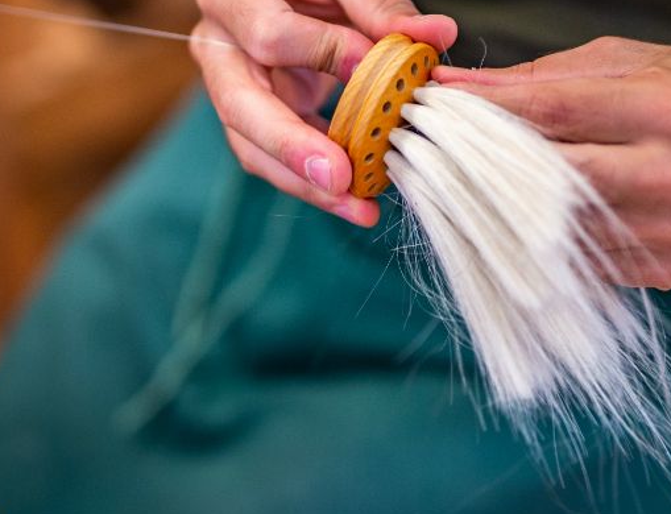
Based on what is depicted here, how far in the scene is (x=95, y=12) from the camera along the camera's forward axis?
1489 millimetres

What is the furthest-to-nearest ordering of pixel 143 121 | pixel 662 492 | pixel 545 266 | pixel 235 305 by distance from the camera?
1. pixel 143 121
2. pixel 235 305
3. pixel 662 492
4. pixel 545 266

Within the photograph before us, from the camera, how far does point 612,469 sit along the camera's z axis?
0.54 metres

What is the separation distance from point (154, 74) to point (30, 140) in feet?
0.62

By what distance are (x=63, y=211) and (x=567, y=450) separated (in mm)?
1189

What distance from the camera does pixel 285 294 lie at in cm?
70

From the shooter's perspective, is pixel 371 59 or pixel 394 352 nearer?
pixel 371 59

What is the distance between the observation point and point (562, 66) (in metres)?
0.40

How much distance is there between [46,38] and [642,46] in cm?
106

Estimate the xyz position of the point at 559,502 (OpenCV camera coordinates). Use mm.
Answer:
(122, 133, 579)

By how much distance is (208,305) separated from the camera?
743mm

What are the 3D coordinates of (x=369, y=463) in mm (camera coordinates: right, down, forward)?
(20, 121, 632)

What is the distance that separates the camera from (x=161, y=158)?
0.84m

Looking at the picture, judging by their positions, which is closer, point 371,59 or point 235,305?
point 371,59

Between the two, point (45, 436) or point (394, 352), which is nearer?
point (394, 352)

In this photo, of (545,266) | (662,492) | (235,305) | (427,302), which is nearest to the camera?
(545,266)

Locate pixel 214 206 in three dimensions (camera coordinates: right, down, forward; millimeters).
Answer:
(-87, -37, 766)

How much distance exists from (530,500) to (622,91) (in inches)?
11.7

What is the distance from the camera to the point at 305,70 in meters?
0.52

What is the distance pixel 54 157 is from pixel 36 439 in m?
0.75

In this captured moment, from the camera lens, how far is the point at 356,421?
2.13 ft

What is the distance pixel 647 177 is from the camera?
1.23 feet

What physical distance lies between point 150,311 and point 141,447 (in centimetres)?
10
